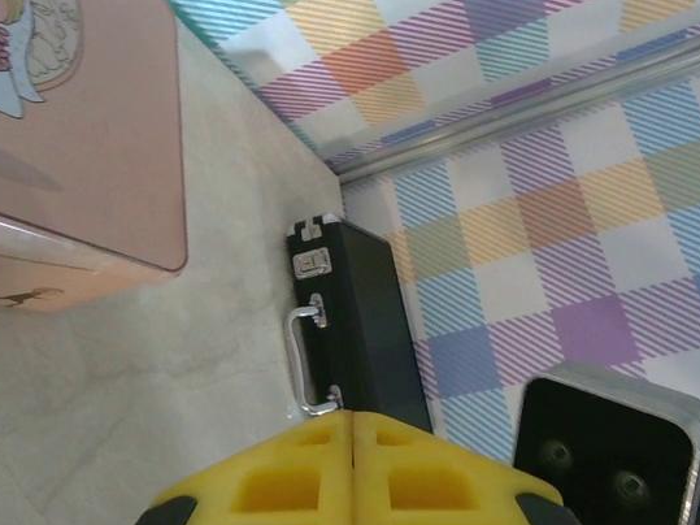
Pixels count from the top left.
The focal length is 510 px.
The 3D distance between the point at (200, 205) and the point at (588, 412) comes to 364 mm.
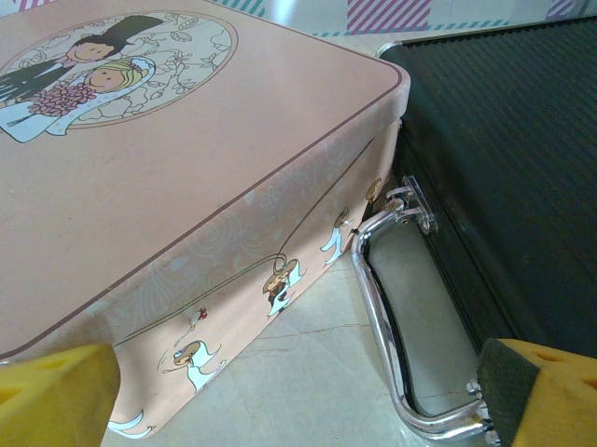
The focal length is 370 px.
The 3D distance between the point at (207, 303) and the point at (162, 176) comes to 45 mm.
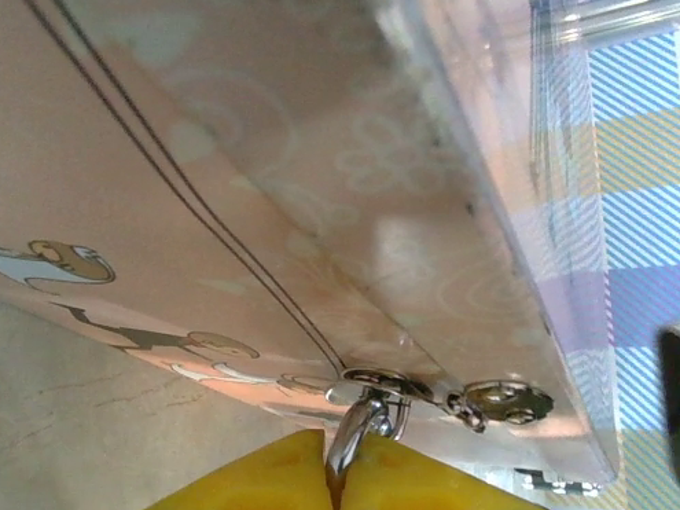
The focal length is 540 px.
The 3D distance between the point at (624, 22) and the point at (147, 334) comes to 694 mm.
